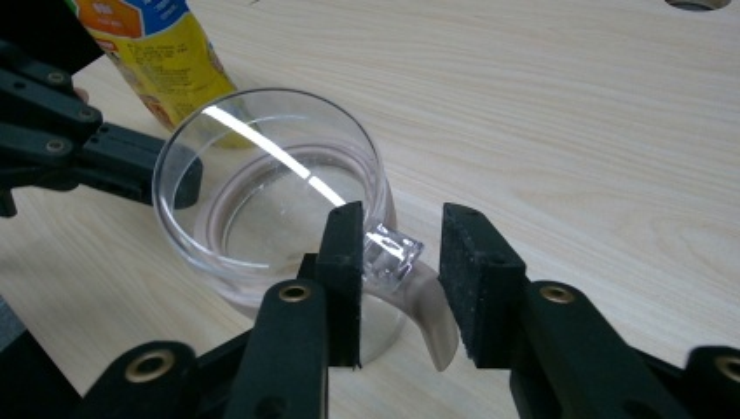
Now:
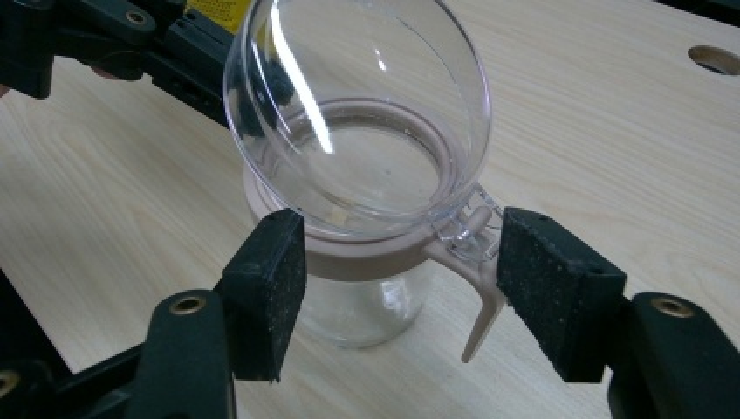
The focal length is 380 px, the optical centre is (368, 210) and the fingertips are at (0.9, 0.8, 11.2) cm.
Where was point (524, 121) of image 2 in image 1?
[492, 110]
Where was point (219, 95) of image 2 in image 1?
[139, 186]
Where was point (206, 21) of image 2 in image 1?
[119, 130]
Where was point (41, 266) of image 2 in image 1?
[70, 337]
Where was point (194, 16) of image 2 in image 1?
[107, 129]
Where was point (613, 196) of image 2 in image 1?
[590, 170]
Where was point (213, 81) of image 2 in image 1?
[134, 176]
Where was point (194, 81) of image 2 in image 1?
[115, 181]
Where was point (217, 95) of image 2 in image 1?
[136, 187]
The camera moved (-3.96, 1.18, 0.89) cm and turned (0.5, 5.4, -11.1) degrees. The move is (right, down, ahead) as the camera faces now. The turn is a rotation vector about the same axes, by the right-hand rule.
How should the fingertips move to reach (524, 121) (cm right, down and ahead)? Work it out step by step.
Match in image 1: (492, 110)
Lens distortion: small
With the camera's turn undone = (492, 110) rotated by (-0.5, -5.4, 11.1) degrees = (469, 138)
Parallax in x = 469 − 524 = -55 px
Pixels from centre = 469 − 368 = 101 px
Depth = (focal length × move right − pixels from centre × move ahead) ÷ parallax = (380 × (-3.96) − 101 × 0.89) ÷ (-55) = (-1504.8 − 89.89) ÷ (-55) = -1594.69 ÷ (-55) = 29.0 cm
Right of the camera = (x − centre x) × depth ÷ focal length = (524 − 368) × 29.0 ÷ 380 = 11.9 cm
Down from the camera = (y − centre y) × depth ÷ focal length = (121 − 210) × 29.0 ÷ 380 = -6.8 cm
Offset = (right, down, depth) − fingertips = (11.9, -6.8, 29.0) − (0.9, 0.8, 11.2) = (11.0, -7.6, 17.8) cm
Would closing now pinch that exact spot? no
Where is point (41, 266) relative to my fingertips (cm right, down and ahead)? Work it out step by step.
Match in image 1: (70, 337)
Lens distortion: small
With the camera's turn undone = (70, 337) rotated by (-0.5, -5.4, 11.1) degrees = (-15, 283)
Parallax in x = -15 − 41 = -56 px
Pixels from centre = -15 − 368 = -383 px
Depth = (focal length × move right − pixels from centre × move ahead) ÷ parallax = (380 × (-3.96) − (-383) × 0.89) ÷ (-56) = (-1504.8 − (-340.87)) ÷ (-56) = -1163.93 ÷ (-56) = 20.8 cm
Right of the camera ≈ -18.1 cm
Down from the camera ≈ 3.1 cm
Offset = (right, down, depth) − fingertips = (-18.1, 3.1, 20.8) − (0.9, 0.8, 11.2) = (-19.0, 2.3, 9.6) cm
Would closing now pinch that exact spot? no
